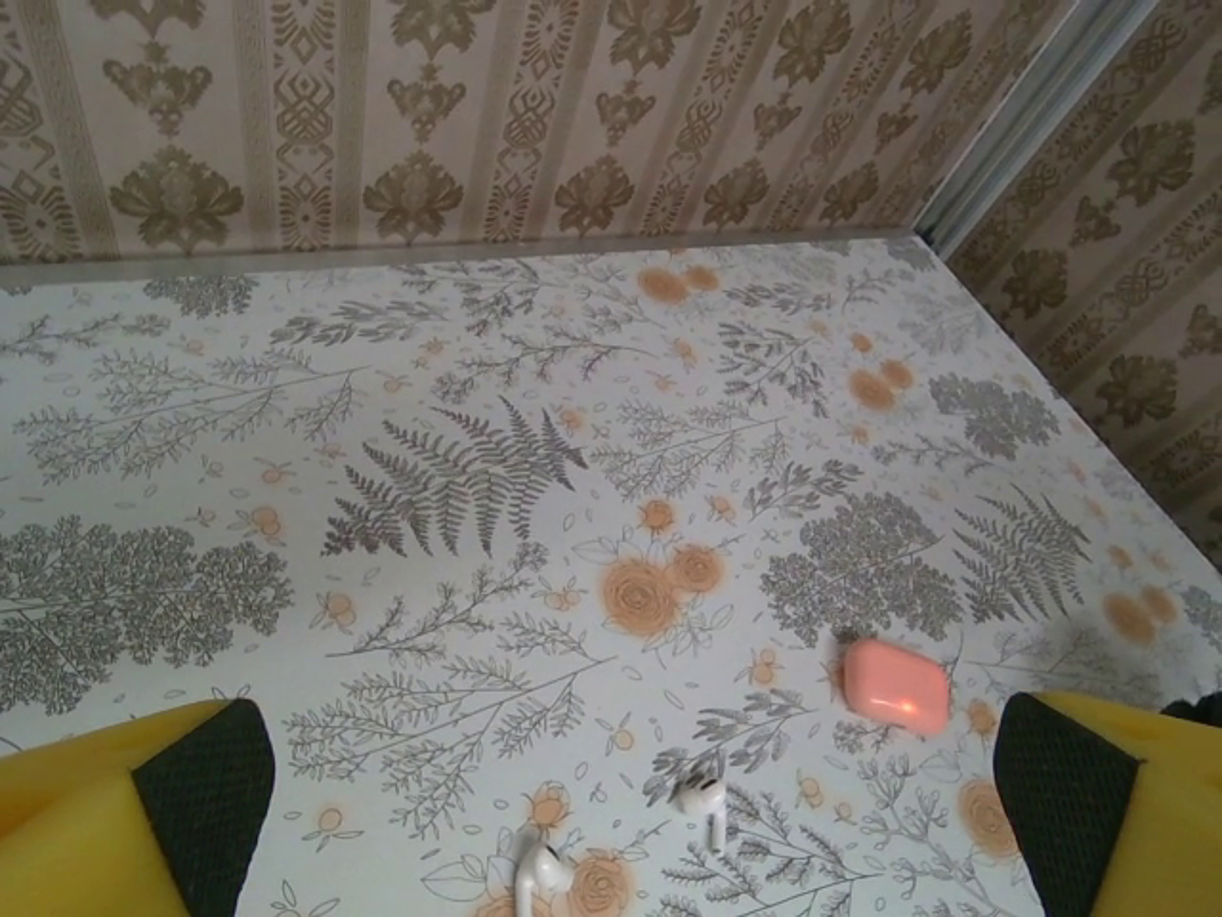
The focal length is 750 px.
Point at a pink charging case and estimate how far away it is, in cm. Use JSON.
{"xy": [898, 686], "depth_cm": 39.6}
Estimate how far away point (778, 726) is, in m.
0.385
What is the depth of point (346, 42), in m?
0.408
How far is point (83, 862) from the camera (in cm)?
6.5
